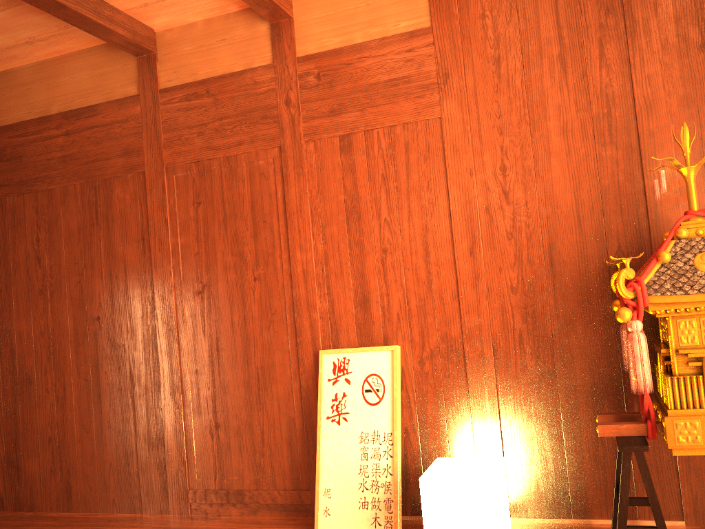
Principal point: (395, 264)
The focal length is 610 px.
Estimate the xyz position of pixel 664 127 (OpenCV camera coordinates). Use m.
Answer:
(1.09, -0.55, 2.45)

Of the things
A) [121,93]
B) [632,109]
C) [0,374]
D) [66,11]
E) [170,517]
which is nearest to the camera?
[632,109]

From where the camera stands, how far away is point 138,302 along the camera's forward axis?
3.23 meters

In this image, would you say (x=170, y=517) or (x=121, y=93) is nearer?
(x=170, y=517)

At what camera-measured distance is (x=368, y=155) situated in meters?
2.85

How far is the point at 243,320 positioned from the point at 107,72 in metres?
1.58

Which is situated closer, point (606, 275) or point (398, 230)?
point (606, 275)

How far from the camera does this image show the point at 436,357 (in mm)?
2726

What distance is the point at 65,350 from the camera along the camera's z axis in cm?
337

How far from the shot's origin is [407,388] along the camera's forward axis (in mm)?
2760

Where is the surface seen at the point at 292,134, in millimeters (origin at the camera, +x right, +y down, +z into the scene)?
(-501, -632, 2962)

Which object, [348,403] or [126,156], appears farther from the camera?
[126,156]

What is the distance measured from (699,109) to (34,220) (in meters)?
3.44

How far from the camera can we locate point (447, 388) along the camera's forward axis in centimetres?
270

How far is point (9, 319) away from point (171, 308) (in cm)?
111

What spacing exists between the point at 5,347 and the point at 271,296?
174cm

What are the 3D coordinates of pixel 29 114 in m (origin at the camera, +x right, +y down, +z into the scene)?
(-2.09, -0.86, 3.49)

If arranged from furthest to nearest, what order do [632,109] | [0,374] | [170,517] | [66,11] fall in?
[0,374]
[170,517]
[66,11]
[632,109]

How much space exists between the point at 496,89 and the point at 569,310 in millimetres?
1010

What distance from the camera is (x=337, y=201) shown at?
114 inches

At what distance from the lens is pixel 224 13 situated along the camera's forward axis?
3.10 m

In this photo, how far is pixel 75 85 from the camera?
3.39 meters

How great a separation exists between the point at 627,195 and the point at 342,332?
1393 millimetres
